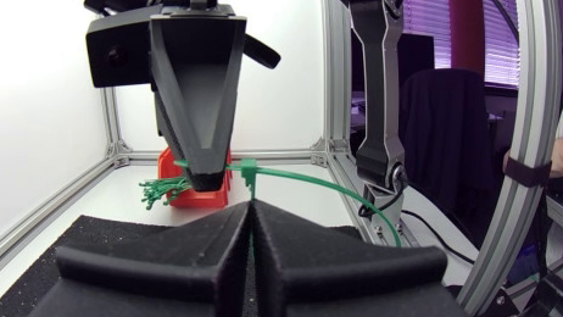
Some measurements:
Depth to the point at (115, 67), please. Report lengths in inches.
5.9 inches
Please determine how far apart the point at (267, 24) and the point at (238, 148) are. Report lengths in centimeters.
39.1 centimeters
